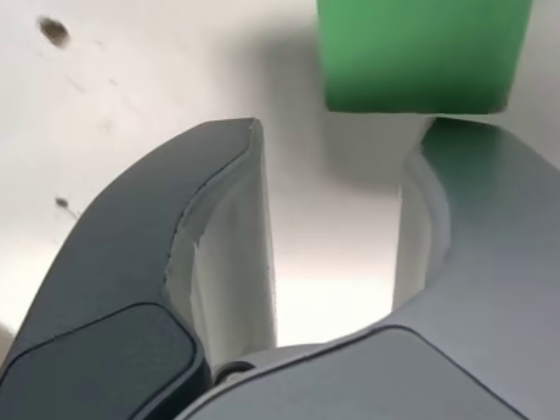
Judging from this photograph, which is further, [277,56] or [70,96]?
[70,96]

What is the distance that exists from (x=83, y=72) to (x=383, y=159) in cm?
10.7

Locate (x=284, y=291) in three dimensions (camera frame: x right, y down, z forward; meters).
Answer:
(0.002, 0.041, 0.287)

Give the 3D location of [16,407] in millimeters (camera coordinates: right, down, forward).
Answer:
(-31, 23, 66)

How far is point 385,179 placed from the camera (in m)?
0.207

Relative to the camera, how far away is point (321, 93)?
17.7cm

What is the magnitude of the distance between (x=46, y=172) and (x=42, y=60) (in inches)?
2.58

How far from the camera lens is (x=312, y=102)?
0.594ft

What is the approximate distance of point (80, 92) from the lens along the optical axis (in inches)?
7.53

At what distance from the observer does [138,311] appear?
0.248 feet

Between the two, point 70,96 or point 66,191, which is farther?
point 66,191

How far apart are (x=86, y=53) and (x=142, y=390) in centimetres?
14.0

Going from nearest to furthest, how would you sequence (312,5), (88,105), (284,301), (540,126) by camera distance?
1. (312,5)
2. (540,126)
3. (88,105)
4. (284,301)

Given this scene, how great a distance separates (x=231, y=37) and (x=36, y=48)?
0.221 feet

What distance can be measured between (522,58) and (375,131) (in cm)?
5.0

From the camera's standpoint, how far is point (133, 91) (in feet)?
0.616

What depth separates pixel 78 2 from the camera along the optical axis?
0.528ft

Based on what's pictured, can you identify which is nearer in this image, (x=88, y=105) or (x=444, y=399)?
(x=444, y=399)

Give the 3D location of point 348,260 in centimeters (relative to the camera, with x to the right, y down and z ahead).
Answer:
(3.1, 2.2, 25.4)

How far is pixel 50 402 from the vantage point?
67mm

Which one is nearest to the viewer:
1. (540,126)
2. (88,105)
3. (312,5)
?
(312,5)

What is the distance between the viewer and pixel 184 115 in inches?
7.62

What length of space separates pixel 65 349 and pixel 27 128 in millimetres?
164
